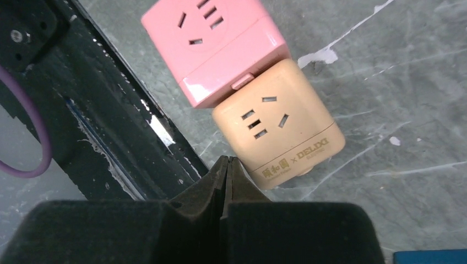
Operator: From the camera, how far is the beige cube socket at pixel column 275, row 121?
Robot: 12.7 cm.
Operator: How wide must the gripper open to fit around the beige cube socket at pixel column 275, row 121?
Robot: 5.4 cm.
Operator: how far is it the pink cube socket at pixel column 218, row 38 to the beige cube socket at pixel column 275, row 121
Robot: 5.1 cm.
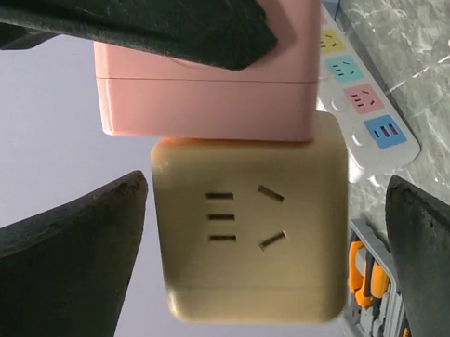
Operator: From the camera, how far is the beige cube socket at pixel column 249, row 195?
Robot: 10.9 cm.
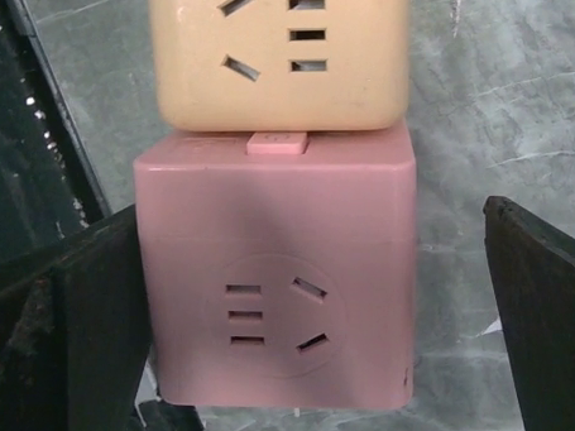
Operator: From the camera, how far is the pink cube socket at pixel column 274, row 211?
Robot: 11.2 cm.
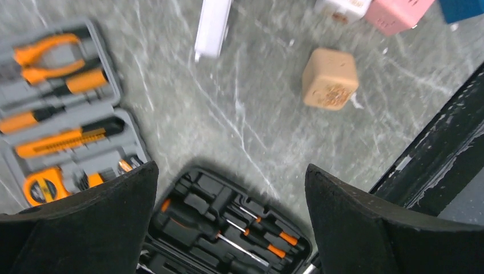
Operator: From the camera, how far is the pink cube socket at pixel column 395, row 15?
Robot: 30.7 cm.
